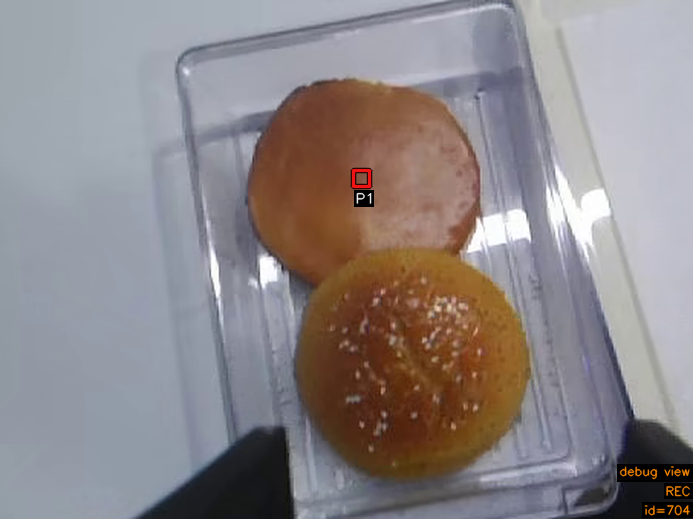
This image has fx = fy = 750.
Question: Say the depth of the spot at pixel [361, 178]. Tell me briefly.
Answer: Maybe 305 mm.

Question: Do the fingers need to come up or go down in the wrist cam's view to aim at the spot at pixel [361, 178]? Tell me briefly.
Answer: Up in the wrist-cam view.

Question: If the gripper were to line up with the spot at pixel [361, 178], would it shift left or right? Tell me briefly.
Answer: That's left.

